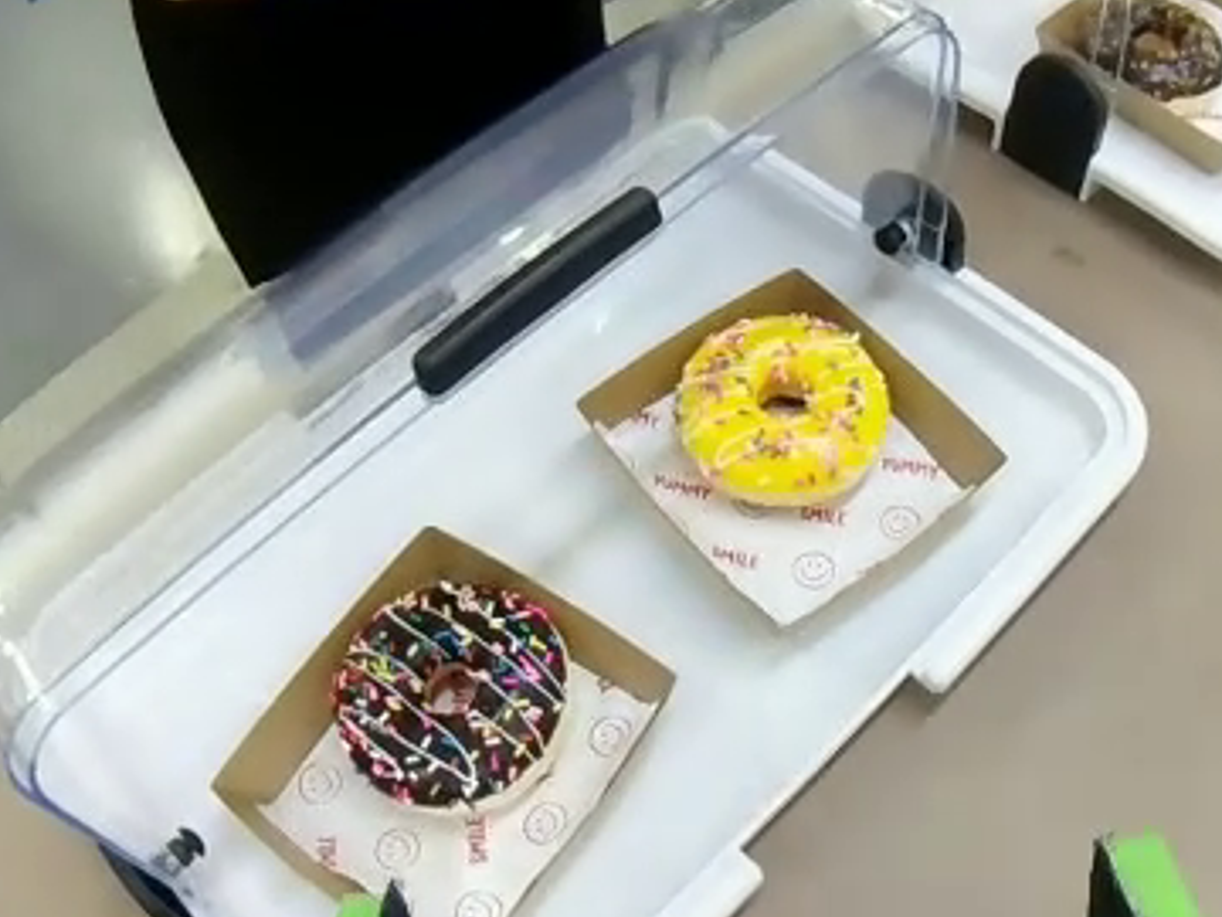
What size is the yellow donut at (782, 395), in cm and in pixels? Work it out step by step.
Actual size ~ 9.0 cm
Edges: (680, 410), (887, 410)
Apparent size = 887 - 680 = 207 px
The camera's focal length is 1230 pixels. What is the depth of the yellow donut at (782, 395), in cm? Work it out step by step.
Depth = focal length * actual size / apparent size = 1230 * 9.0 / 207 = 53.5 cm
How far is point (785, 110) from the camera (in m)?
0.422
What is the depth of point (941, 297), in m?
0.575
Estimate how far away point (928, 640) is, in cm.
50.1
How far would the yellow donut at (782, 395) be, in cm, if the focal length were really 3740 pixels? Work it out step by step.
Depth = focal length * actual size / apparent size = 3740 * 9.0 / 207 = 162.6 cm
